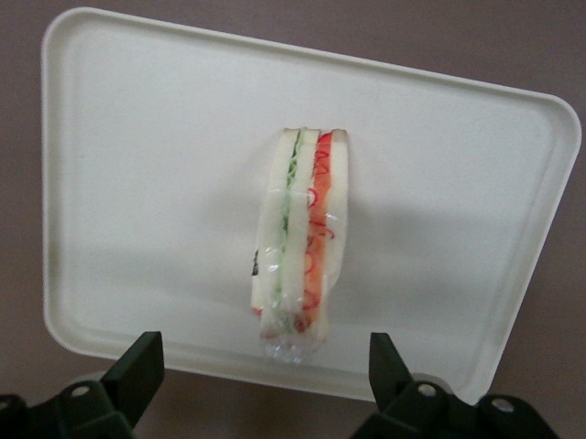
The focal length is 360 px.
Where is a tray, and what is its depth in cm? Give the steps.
Position in the image: (146, 164)
Opposite edges: (42, 172), (534, 265)
Size in the image = √((534 − 42)² + (265 − 172)²) = 501 px
Real size ≈ 38.6 cm
Distance from the camera = focal length × real size ÷ size in the image = 360 × 38.6 ÷ 501 = 27.7 cm
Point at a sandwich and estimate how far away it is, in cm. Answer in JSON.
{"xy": [298, 247], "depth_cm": 19.2}
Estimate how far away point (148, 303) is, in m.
0.297
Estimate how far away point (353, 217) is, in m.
0.275
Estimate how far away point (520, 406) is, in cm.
9.4
